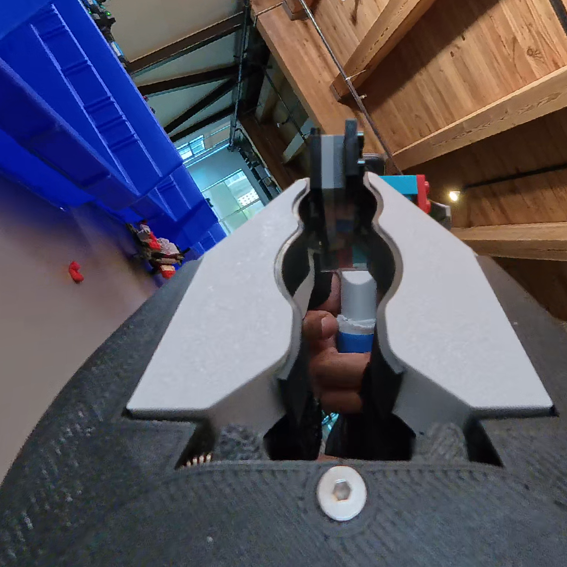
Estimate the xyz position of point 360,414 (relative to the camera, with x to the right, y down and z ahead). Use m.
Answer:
(0.046, 0.071, 0.238)

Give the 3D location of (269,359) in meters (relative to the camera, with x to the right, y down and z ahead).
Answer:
(-0.002, 0.012, 0.075)

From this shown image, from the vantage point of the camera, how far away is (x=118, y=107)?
0.393 meters

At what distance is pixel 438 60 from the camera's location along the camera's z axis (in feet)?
10.965

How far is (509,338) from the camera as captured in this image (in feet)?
0.237

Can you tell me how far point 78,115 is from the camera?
1.274ft

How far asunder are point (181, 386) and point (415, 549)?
1.65 inches

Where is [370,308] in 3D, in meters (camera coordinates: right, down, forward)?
(0.057, 0.014, 0.254)

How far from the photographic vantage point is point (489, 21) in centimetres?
262.0

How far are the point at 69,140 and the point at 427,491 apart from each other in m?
0.290

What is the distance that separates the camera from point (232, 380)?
0.240 feet

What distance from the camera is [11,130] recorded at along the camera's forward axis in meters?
0.238

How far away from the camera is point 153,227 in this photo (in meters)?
0.584

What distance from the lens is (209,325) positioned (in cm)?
8.3

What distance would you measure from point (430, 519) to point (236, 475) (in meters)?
0.025
